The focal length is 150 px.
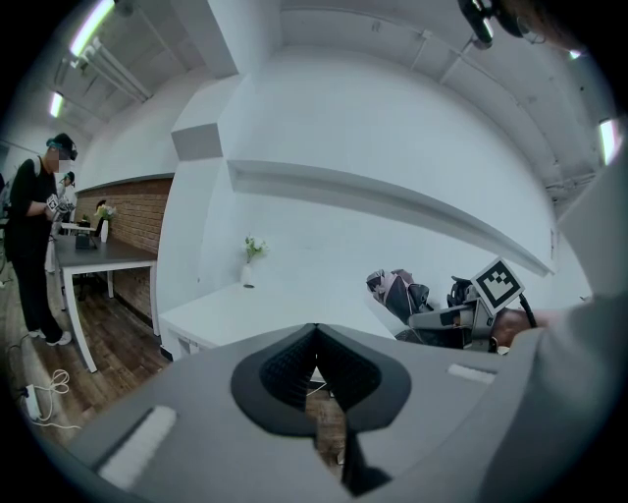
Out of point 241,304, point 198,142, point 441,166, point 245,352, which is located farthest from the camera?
point 441,166

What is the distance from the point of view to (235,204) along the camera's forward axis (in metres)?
0.897

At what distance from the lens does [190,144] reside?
645 mm

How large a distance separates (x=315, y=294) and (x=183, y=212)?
0.954m

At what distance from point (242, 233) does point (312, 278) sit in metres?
0.529

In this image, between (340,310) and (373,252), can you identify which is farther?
(373,252)

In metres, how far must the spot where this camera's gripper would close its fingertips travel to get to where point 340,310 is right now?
0.650

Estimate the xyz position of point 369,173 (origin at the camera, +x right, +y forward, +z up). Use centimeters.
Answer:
(30.6, 72.7, 42.5)

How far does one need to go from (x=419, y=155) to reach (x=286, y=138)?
0.832 meters

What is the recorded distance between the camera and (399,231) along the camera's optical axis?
88.4cm

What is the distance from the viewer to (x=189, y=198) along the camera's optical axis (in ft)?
2.341

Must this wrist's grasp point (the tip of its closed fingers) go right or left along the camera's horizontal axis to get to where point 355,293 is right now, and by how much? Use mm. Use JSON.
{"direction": "right", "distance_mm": 255}

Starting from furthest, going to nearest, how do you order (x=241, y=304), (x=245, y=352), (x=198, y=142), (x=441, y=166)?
1. (x=441, y=166)
2. (x=198, y=142)
3. (x=241, y=304)
4. (x=245, y=352)

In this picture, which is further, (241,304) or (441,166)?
(441,166)

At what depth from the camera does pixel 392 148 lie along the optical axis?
72.5 cm

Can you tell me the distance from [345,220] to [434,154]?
30.64 inches

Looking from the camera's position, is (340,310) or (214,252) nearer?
(340,310)

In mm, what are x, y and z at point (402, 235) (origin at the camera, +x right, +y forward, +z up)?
(586, 883, 103)

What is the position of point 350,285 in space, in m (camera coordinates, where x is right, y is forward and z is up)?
(0.230, 0.884, -0.213)

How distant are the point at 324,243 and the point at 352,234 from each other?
0.184 meters

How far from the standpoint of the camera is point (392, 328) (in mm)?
879

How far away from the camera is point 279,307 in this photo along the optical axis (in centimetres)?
62.7

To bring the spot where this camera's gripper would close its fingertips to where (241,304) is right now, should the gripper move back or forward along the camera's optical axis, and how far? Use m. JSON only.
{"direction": "forward", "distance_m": 0.458}

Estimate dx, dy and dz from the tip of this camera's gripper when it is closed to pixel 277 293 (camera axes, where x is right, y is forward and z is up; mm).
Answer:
(-212, 693, -185)

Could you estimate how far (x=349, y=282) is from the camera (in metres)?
0.884

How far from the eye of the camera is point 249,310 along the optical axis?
20.72 inches

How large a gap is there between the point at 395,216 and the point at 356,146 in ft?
1.635
